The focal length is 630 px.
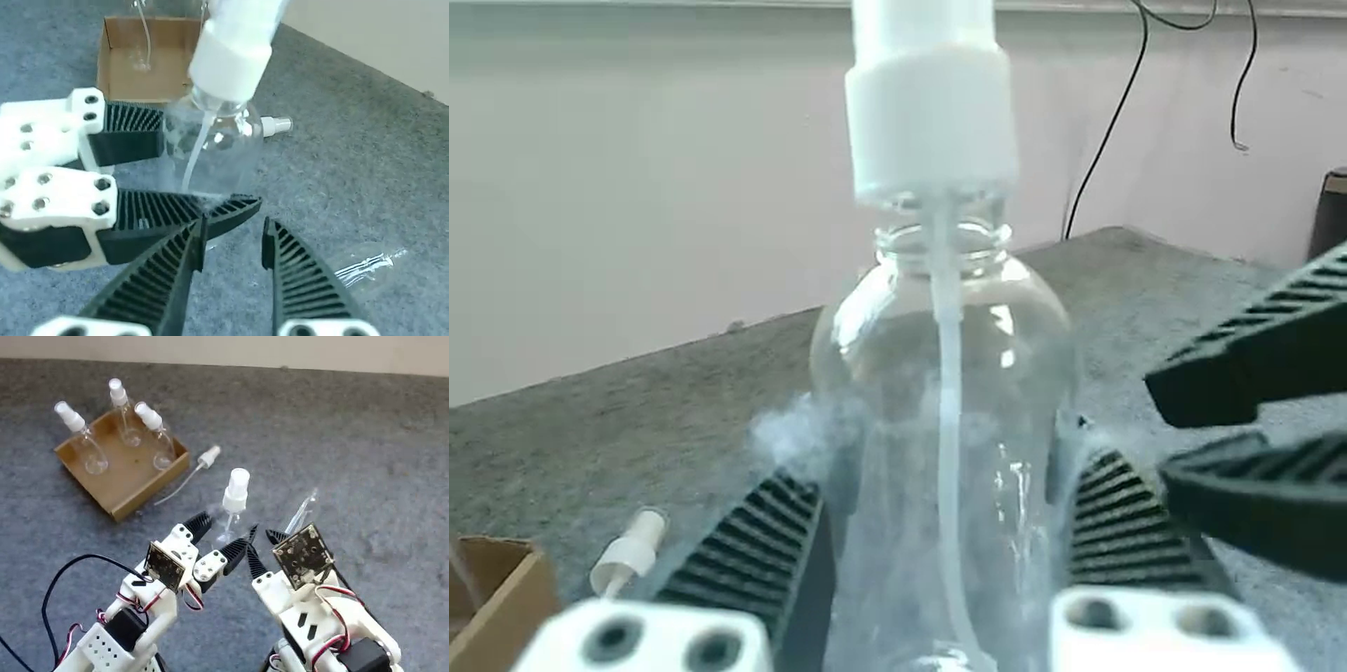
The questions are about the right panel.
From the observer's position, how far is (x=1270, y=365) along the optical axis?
9.6 centimetres

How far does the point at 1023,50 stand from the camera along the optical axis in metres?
0.552

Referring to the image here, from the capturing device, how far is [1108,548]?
89mm

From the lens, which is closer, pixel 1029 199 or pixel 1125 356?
pixel 1125 356

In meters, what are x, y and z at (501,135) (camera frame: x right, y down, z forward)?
(-0.227, -0.114, 0.363)

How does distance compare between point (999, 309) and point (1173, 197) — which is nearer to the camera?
point (999, 309)

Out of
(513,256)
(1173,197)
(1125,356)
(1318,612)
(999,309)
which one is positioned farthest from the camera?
(1173,197)

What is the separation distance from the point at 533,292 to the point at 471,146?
0.096 m

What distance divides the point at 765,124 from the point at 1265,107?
63.7 cm

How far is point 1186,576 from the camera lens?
83 millimetres

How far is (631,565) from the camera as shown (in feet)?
0.887

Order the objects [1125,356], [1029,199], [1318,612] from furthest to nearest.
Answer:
[1029,199], [1125,356], [1318,612]

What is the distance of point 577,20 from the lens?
1.177 ft

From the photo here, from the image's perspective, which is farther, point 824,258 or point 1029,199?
point 1029,199

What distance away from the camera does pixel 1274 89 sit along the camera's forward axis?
0.764 metres

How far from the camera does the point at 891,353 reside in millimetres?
104

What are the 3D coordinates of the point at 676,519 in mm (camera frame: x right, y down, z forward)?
(-112, 93, 322)

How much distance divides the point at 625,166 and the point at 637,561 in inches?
9.93

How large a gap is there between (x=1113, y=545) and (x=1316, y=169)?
1013 millimetres

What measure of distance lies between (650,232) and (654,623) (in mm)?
398

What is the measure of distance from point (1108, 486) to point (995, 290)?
36mm

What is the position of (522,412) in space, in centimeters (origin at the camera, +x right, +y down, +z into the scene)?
(-24.4, 5.0, 41.3)

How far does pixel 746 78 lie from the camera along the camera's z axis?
427 mm
